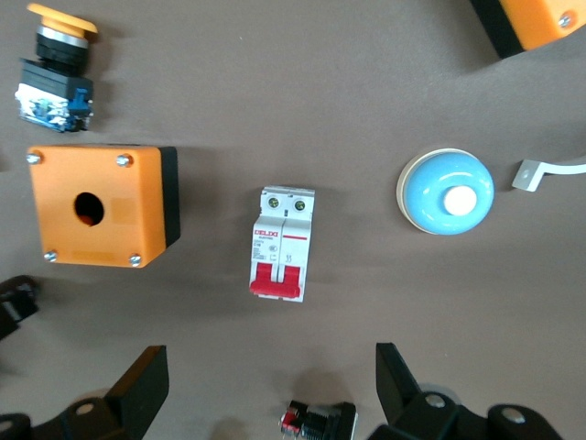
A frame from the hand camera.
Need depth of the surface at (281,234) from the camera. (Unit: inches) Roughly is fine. around 9 inches
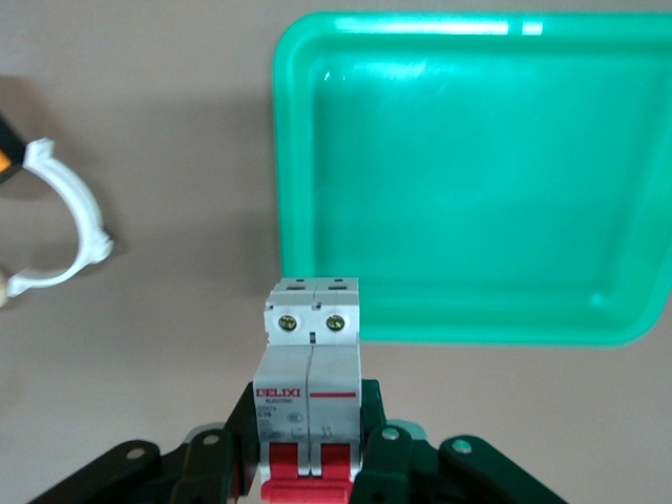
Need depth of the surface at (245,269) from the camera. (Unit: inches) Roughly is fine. around 15 inches
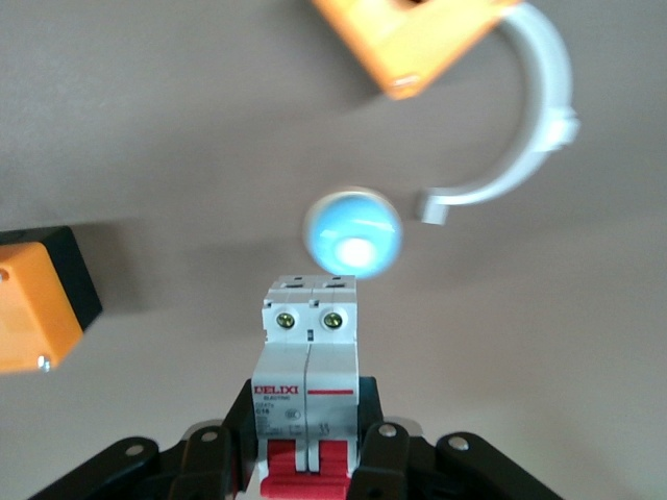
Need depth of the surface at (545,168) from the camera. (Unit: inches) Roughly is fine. around 11 inches
